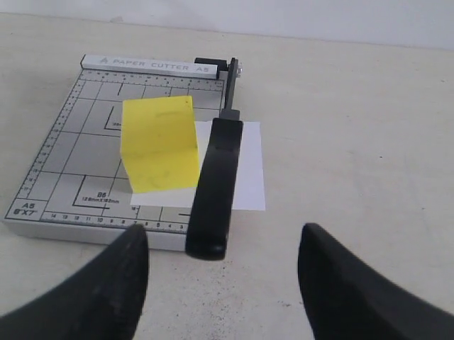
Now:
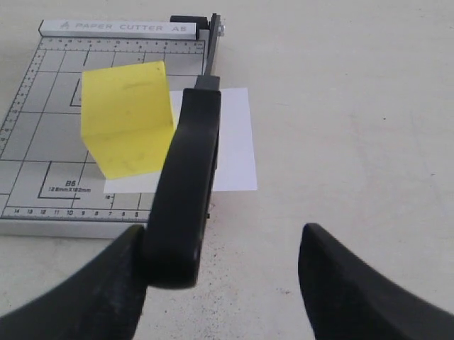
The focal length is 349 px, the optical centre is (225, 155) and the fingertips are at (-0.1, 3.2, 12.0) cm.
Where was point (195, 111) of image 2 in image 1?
[222, 135]
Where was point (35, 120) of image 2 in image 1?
[74, 139]
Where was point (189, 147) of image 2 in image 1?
[218, 162]
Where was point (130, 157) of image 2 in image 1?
[157, 174]
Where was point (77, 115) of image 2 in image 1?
[110, 136]
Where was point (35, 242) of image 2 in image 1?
[64, 246]
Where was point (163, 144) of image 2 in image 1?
[187, 164]
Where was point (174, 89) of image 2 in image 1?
[198, 120]
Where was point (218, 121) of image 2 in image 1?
[239, 145]
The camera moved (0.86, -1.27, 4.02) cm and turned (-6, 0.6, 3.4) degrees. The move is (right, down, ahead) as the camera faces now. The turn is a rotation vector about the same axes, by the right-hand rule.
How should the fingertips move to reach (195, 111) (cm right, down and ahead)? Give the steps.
In image 1: (222, 135)
Lens distortion: small
Corrected for the turn = (222, 135) rotated by (6, -0.6, -3.4) degrees = (216, 98)
Parallax in x = 216 - 195 = 21 px
Pixels from centre = 216 - 225 = -9 px
Depth = (focal length · move right - pixels from centre · move ahead) / parallax = (349 · 0.86 - (-9) · 4.02) / 21 = (300.14 - (-36.18)) / 21 = 336.32 / 21 = 16.0 cm
Right of the camera = (x - centre x) · depth / focal length = (195 - 225) · 16.0 / 349 = -1.4 cm
Down from the camera = (y - centre y) · depth / focal length = (111 - 155) · 16.0 / 349 = -2.0 cm
Offset = (right, down, depth) - fingertips = (-1.4, -2.0, 16.0) - (-0.1, 3.2, 12.0) = (-1.3, -5.2, 4.0) cm
Between the fingers? no
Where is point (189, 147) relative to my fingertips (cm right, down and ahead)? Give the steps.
In image 1: (218, 162)
Lens distortion: small
Corrected for the turn = (218, 162) rotated by (6, -0.6, -3.4) degrees = (214, 126)
Parallax in x = 214 - 189 = 25 px
Pixels from centre = 214 - 225 = -11 px
Depth = (focal length · move right - pixels from centre · move ahead) / parallax = (349 · 0.86 - (-11) · 4.02) / 25 = (300.14 - (-44.22)) / 25 = 344.36 / 25 = 13.8 cm
Right of the camera = (x - centre x) · depth / focal length = (189 - 225) · 13.8 / 349 = -1.4 cm
Down from the camera = (y - centre y) · depth / focal length = (147 - 155) · 13.8 / 349 = -0.3 cm
Offset = (right, down, depth) - fingertips = (-1.4, -0.3, 13.8) - (-0.1, 3.2, 12.0) = (-1.3, -3.5, 1.8) cm
Between the fingers? no
